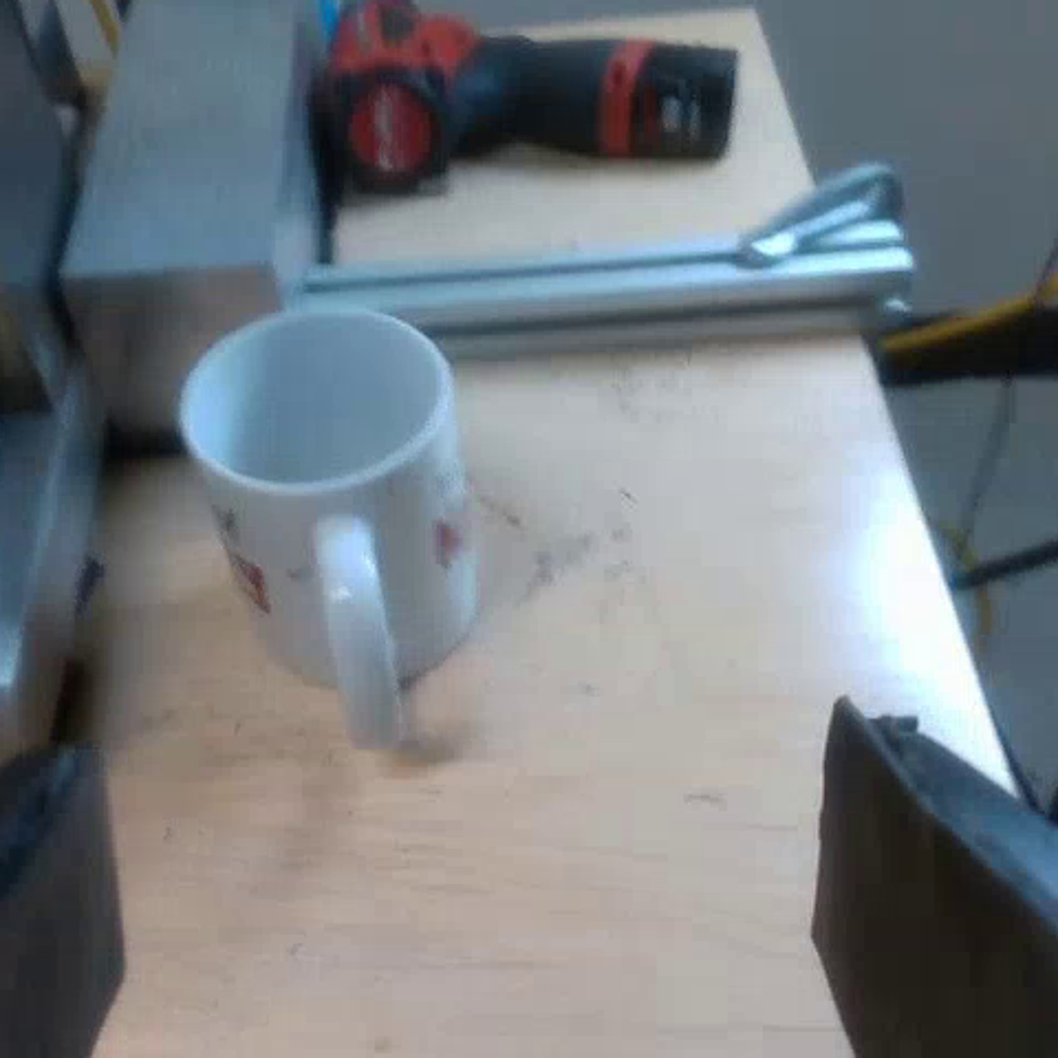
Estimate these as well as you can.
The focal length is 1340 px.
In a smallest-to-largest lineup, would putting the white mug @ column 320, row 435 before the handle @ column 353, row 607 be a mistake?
yes
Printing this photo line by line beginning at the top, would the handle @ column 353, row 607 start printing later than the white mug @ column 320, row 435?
yes
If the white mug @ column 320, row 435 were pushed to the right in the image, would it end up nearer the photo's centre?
yes
